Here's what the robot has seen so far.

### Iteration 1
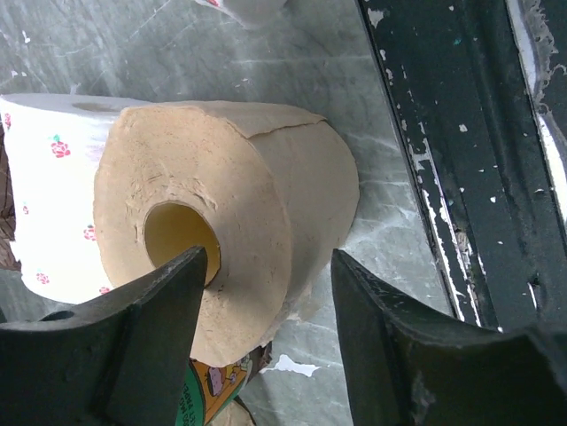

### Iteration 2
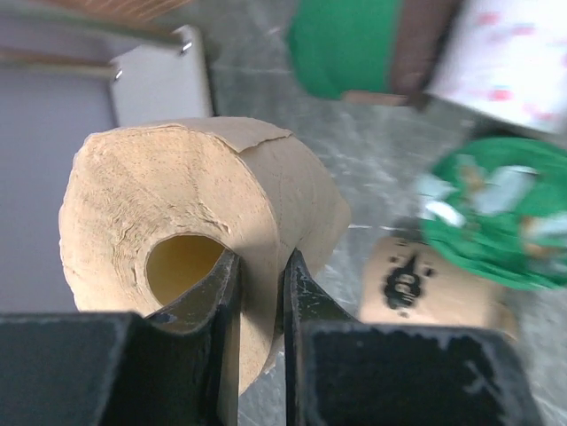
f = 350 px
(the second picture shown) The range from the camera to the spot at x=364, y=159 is 42.2 cm.

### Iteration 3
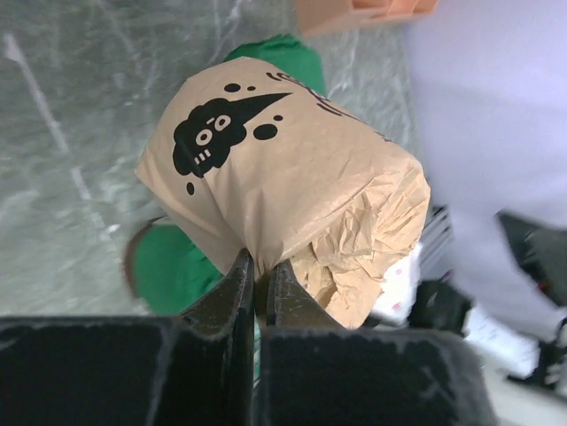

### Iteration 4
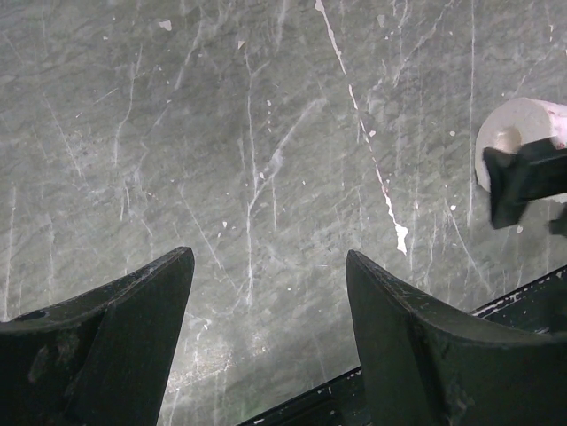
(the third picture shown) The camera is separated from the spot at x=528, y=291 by 71.8 cm.

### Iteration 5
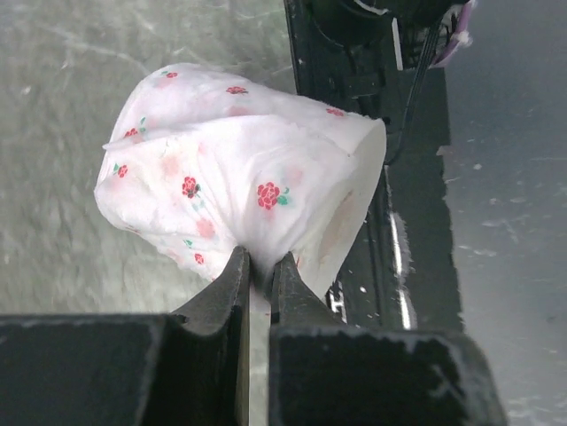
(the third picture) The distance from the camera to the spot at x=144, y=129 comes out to 34.6 cm.
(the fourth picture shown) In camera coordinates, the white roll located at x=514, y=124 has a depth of 39.0 cm.
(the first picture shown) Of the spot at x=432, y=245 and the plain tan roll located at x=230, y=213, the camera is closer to the plain tan roll located at x=230, y=213.
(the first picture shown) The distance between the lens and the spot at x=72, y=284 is 20.1 cm.
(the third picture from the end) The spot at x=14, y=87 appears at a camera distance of 27.7 cm.
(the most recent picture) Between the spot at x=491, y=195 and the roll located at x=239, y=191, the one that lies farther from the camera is the spot at x=491, y=195.
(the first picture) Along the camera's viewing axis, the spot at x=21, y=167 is 18.5 cm out.
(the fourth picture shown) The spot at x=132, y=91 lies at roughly 36.0 cm from the camera.
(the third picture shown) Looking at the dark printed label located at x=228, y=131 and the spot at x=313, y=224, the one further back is the dark printed label located at x=228, y=131.
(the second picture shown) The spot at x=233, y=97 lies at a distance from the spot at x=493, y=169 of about 37.2 cm.
